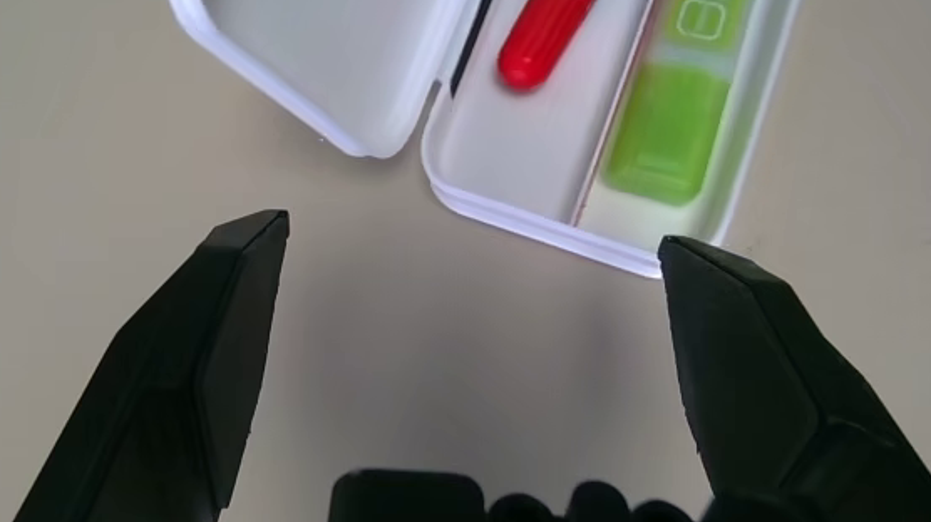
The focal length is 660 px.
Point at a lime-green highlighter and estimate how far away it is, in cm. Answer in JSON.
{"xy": [662, 139], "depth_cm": 18.1}
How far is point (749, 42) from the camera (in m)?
0.189
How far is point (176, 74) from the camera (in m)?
0.228
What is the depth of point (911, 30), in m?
0.184
